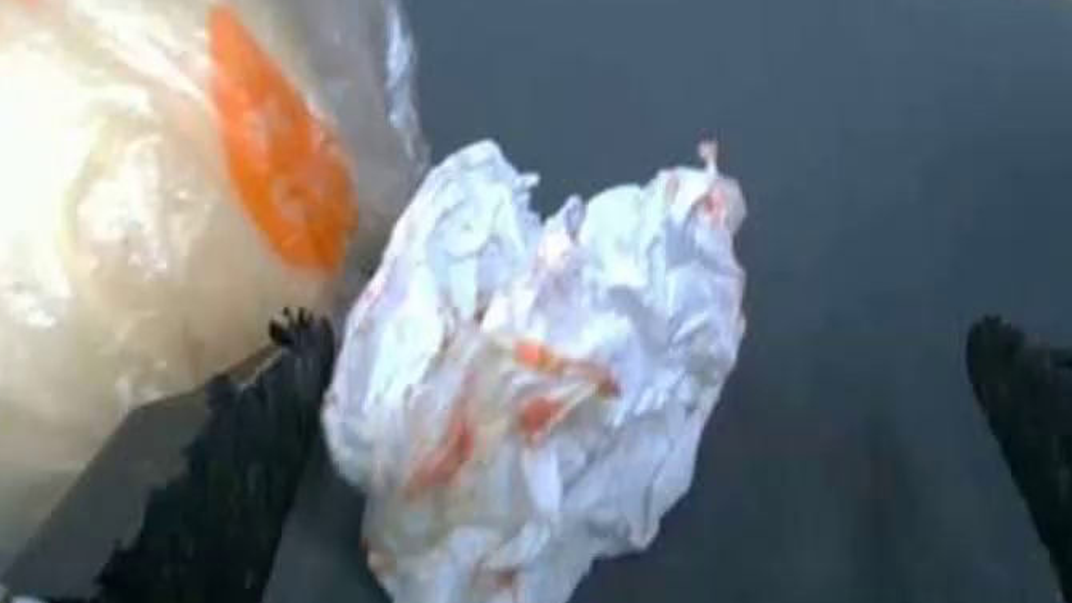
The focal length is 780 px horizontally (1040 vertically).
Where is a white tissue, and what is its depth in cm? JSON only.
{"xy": [533, 371], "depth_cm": 9.8}
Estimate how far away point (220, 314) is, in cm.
10.9
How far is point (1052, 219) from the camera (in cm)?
19.3
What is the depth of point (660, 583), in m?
0.134
